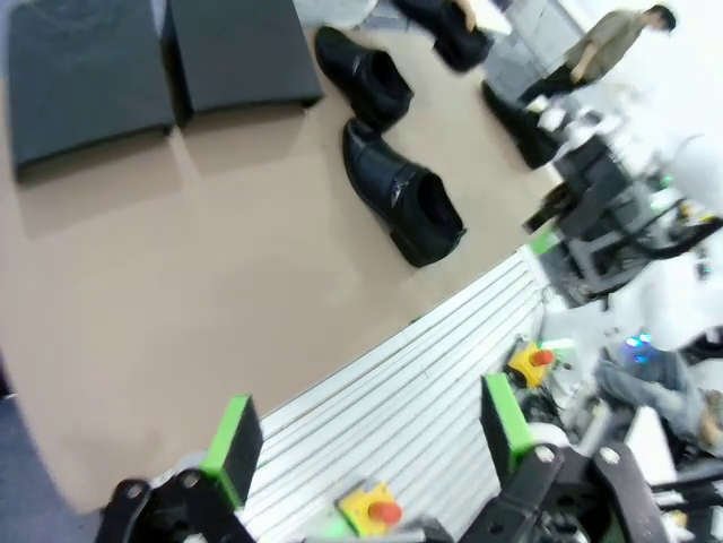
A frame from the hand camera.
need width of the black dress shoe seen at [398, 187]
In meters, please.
About 0.101 m.
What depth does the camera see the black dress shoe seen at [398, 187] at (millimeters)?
About 584 mm.
